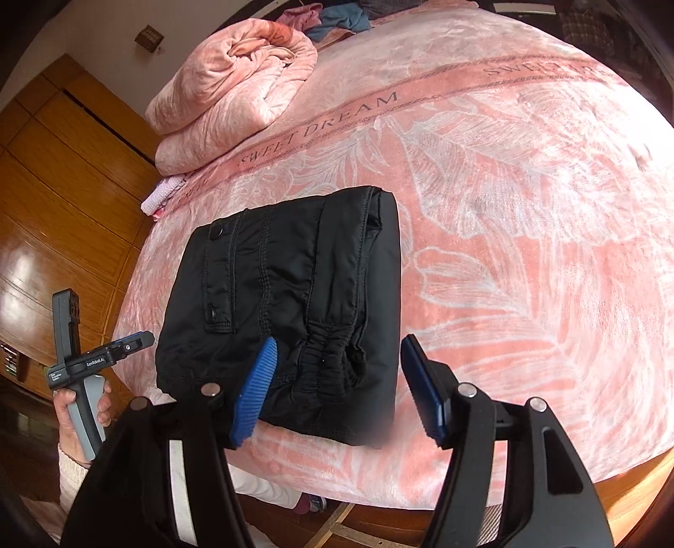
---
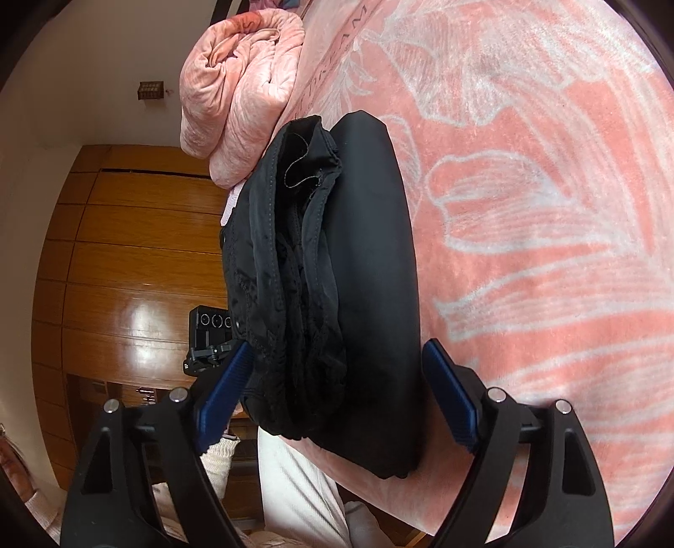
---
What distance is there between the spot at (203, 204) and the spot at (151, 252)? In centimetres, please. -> They're about 65.9 cm apart.
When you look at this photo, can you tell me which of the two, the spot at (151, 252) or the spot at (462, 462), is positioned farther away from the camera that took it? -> The spot at (151, 252), by depth.
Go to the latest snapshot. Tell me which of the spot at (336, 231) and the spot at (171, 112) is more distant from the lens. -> It's the spot at (171, 112).
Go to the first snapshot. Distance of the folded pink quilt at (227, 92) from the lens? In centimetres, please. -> Estimated at 57.5 cm.
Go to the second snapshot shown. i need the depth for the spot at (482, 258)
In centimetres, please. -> 9.8 cm.
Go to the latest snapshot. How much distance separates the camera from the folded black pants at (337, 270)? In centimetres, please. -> About 12.8 cm.
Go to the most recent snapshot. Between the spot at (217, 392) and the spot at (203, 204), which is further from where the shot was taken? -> The spot at (203, 204), by depth.
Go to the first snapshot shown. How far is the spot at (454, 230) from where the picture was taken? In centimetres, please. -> 21.3 cm, roughly.
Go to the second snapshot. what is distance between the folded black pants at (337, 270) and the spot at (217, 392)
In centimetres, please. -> Approximately 8.0 cm.
